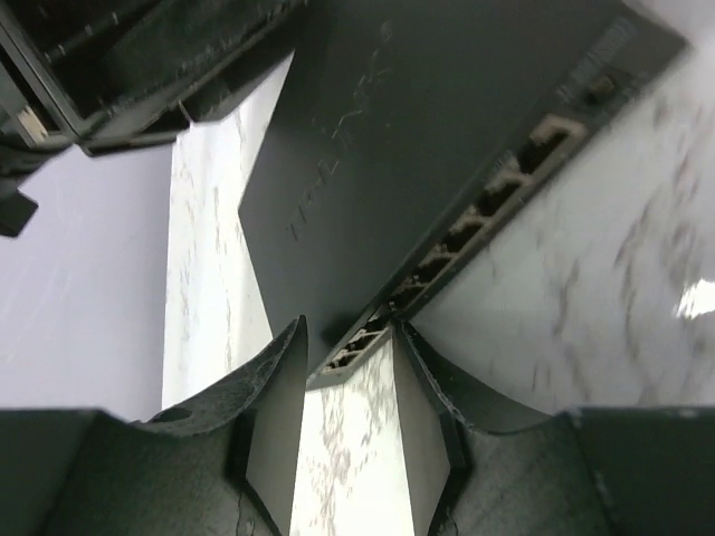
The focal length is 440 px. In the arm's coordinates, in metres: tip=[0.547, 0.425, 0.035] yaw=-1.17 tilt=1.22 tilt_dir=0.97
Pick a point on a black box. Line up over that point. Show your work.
Black box: pixel (426, 116)
Where the gripper would land: (349, 330)
Gap right in the image ≈ 0.048 m
Gap up in the image ≈ 0.056 m
Image right, in the arm's axes = (cos(yaw), sin(yaw)) = (cos(-1.17), sin(-1.17)) = (0.390, -0.921)
Image up, in the arm's axes = (-sin(yaw), cos(yaw)) = (0.921, 0.390)
Move = gap right × image right + gap up × image up = 0.048 × (0.390, -0.921) + 0.056 × (0.921, 0.390) = (0.070, -0.022) m
Target = tip + move = (0.547, 0.425) + (0.070, -0.022) = (0.617, 0.403) m
Length of the move = √(0.070² + (-0.022)²) = 0.073 m
Already lined up (within 0.02 m)? 0.073 ≥ 0.02, so no
